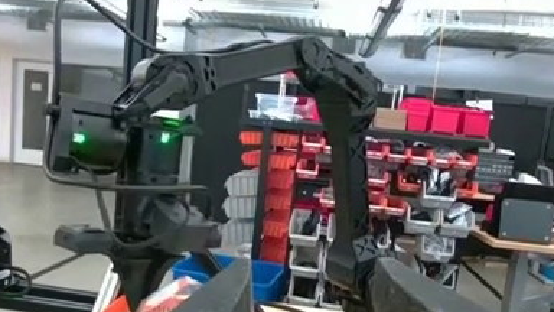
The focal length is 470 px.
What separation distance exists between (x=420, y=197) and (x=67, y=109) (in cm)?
196.8

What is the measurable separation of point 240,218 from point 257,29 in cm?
301.9

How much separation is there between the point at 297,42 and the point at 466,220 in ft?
6.15

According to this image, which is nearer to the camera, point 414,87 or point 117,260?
point 117,260

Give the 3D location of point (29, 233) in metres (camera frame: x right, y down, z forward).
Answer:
(-2.062, 0.642, 3.761)

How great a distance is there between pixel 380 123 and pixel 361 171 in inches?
65.95

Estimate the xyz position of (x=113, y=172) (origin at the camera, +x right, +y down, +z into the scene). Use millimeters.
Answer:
(-171, 18, 480)

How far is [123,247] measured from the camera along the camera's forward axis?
464 millimetres

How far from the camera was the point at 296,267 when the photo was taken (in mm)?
2350

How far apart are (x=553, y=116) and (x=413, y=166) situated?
3.03m

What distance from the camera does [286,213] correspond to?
2.59 meters

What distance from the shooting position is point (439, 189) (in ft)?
7.23

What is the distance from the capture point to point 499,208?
7.053 ft

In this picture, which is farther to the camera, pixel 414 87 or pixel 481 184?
pixel 414 87

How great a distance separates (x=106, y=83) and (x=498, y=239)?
413.8cm

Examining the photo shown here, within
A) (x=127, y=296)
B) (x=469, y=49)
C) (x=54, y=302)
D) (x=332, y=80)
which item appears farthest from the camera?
(x=469, y=49)

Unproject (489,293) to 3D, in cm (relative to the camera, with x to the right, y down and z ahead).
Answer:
(163.8, 106.2, 352.0)

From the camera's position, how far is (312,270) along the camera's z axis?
231.4 cm

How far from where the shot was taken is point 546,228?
2.13 meters

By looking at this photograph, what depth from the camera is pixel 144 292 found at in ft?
1.64

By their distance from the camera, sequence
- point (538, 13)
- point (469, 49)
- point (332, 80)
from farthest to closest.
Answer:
point (469, 49), point (538, 13), point (332, 80)

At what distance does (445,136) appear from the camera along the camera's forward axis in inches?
87.45

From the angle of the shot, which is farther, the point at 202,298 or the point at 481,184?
the point at 481,184
